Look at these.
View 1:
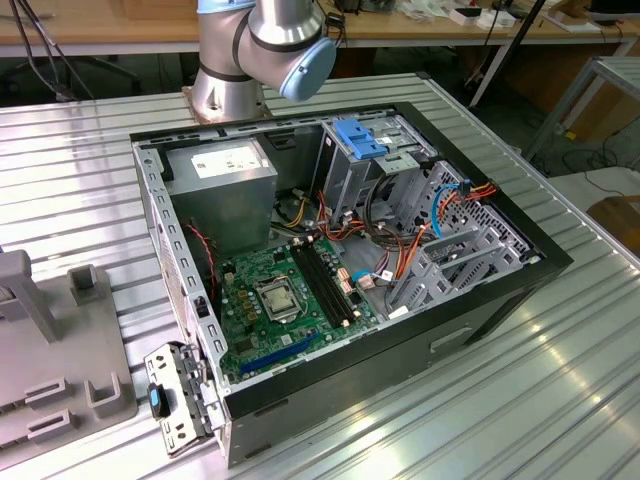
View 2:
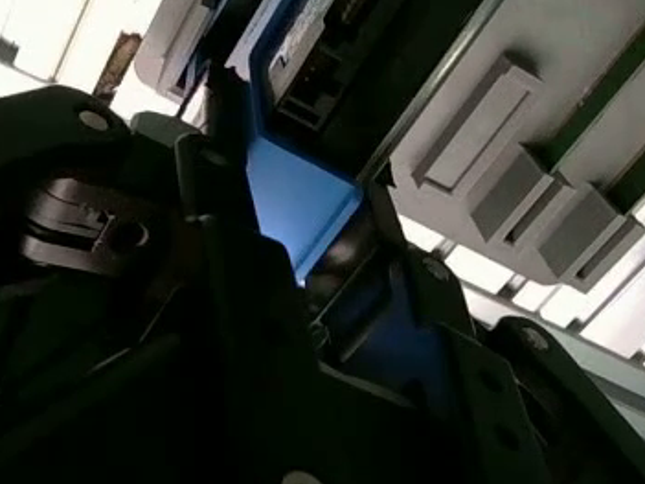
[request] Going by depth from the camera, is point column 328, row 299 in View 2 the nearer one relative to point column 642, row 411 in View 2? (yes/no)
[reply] Yes
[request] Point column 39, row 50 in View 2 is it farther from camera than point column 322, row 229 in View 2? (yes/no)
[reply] Yes
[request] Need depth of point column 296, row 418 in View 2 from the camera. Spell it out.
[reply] Seven centimetres
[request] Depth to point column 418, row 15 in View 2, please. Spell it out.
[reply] Twelve centimetres
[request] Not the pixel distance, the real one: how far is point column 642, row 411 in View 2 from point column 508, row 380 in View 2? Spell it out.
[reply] Thirty-three centimetres
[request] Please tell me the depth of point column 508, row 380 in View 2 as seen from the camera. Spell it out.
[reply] Ten centimetres
